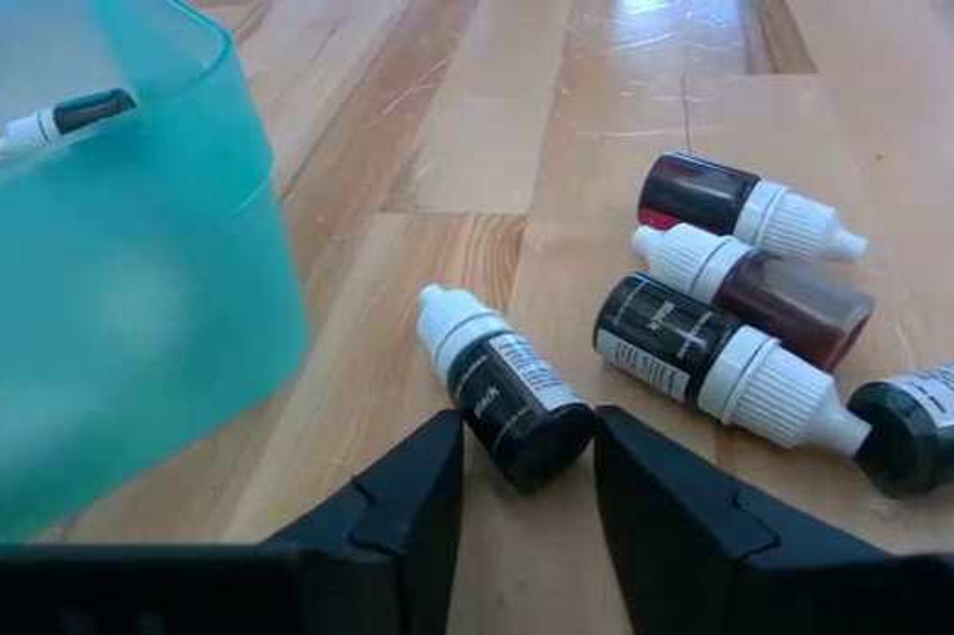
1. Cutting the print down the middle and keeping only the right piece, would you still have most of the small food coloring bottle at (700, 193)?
Yes.
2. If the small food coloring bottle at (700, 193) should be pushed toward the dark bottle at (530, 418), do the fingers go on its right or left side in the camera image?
Right.
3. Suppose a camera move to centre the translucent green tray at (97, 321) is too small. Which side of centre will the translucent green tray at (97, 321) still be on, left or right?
Left.
